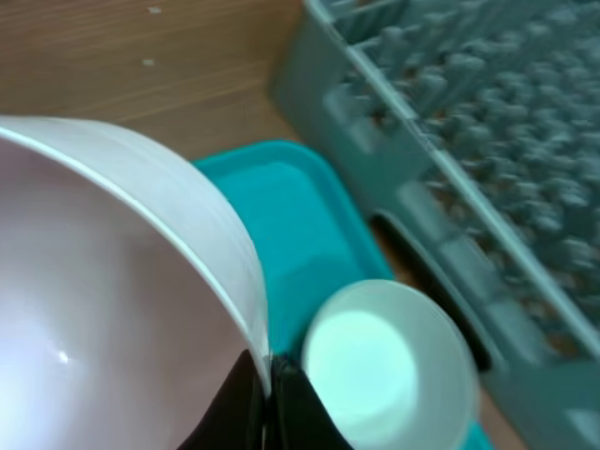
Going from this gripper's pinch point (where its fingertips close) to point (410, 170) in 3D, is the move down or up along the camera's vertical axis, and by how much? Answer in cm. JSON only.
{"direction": "up", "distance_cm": 7.4}

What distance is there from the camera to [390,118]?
0.971 ft

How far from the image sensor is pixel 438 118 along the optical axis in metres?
0.430

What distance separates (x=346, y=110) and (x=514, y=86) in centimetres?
25.3

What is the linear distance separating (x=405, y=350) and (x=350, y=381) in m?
0.053

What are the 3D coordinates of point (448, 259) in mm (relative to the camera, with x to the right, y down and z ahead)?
(110, 26, 314)

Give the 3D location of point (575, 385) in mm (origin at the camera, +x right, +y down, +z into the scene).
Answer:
(180, 105, 278)

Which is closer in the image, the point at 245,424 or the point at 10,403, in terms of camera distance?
the point at 245,424

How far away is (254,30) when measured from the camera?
415 millimetres

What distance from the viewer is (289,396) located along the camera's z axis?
6.9cm

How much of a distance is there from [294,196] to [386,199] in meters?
0.076

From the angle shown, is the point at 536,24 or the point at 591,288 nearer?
the point at 591,288

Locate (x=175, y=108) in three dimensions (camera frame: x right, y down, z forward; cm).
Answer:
(-11.0, -10.3, 34.9)

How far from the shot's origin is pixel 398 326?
12.47 inches

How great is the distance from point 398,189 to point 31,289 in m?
0.257

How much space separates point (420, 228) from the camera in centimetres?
32.0

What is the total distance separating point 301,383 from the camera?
7.6cm

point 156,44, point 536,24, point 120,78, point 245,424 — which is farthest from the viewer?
point 536,24

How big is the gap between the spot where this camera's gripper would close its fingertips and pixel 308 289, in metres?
0.227

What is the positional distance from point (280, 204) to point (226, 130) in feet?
0.273

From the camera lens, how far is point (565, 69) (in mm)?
483

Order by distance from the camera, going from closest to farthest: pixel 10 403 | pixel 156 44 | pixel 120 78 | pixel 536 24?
pixel 10 403 < pixel 120 78 < pixel 156 44 < pixel 536 24

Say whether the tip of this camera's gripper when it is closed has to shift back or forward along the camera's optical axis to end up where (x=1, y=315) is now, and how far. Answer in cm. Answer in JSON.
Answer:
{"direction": "forward", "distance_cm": 2.8}

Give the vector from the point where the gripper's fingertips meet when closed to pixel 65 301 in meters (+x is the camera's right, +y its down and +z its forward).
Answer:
(-0.072, -0.008, 0.038)

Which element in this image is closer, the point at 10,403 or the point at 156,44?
the point at 10,403

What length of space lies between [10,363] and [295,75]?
297mm

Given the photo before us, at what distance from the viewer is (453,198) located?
11.40 inches
